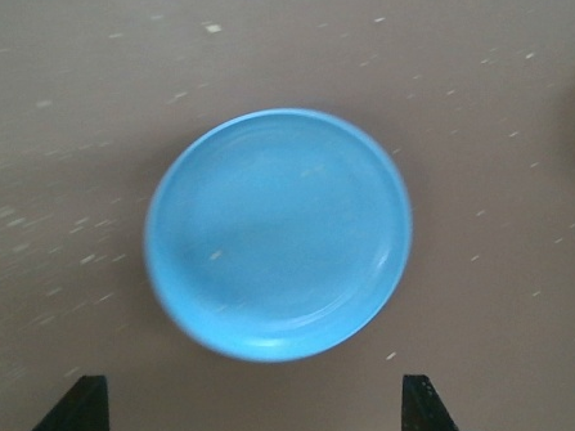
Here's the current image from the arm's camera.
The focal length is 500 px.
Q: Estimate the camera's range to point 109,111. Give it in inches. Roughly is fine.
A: 14 inches
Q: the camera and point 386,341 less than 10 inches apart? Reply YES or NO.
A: NO
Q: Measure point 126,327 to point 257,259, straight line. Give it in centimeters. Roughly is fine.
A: 12 centimeters
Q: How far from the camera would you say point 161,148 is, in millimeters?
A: 363 millimeters
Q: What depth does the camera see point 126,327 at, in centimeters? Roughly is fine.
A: 40 centimeters
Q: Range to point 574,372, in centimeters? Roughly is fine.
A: 49 centimeters
